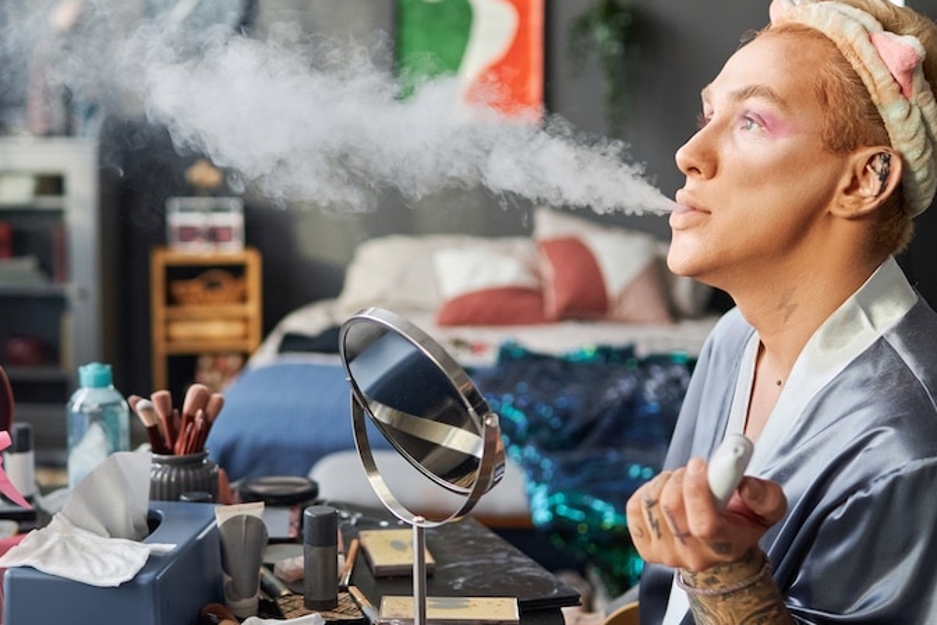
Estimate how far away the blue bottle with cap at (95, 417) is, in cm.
199.9
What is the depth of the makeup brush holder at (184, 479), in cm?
162.5
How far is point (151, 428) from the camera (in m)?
1.649
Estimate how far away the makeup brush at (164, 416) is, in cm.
165.1
